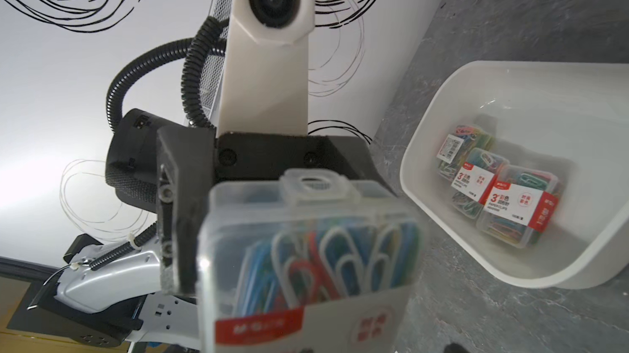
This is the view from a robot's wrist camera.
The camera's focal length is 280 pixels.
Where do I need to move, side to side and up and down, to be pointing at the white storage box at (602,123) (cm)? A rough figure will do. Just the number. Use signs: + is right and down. 25, -3
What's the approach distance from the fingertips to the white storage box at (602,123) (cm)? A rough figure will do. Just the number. 18
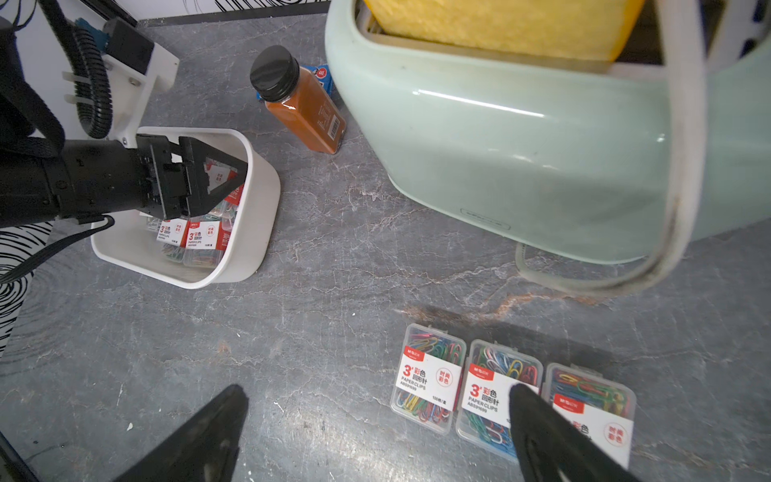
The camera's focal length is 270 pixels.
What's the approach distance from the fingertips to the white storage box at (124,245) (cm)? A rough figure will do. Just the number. 25
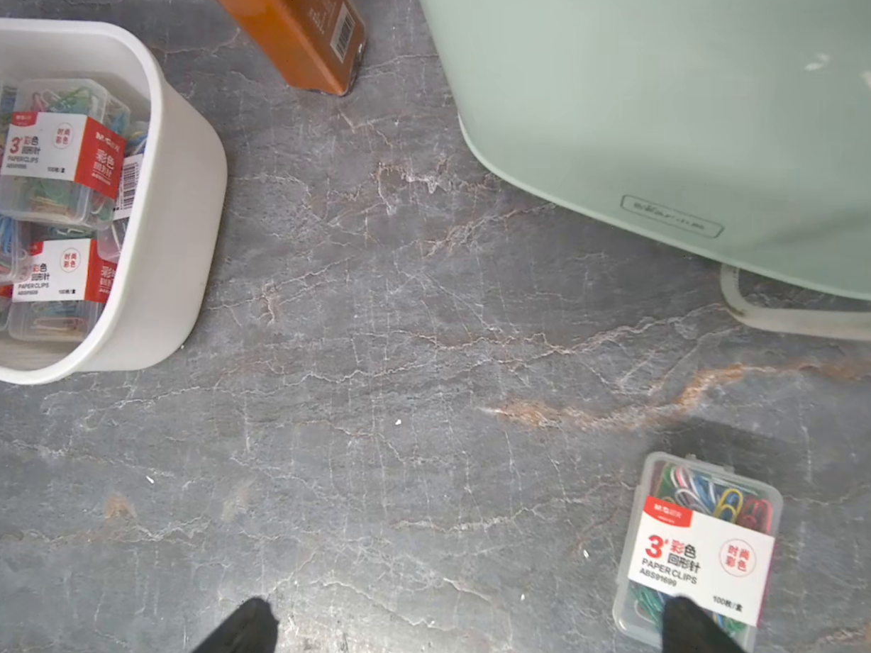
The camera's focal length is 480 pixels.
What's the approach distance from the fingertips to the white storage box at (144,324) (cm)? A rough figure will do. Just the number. 14
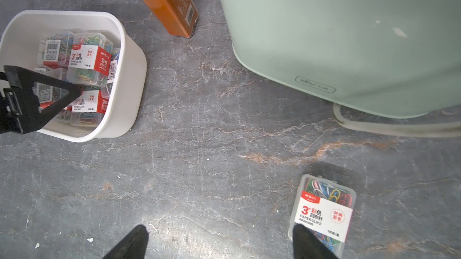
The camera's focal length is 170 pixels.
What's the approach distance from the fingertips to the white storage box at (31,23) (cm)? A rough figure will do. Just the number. 26
